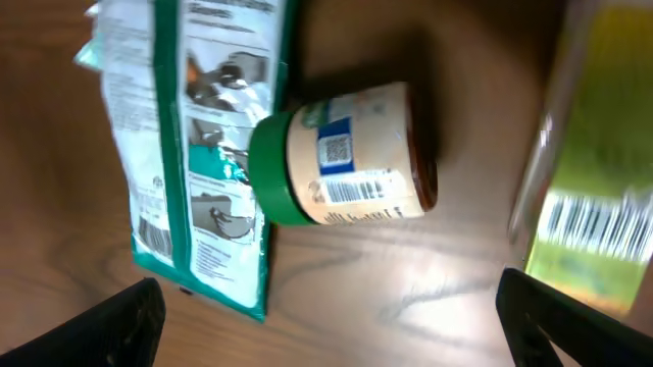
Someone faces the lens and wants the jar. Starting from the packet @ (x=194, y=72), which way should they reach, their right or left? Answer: Left.
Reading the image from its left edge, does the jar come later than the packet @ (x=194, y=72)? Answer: Yes.
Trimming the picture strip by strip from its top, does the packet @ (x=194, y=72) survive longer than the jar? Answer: No.
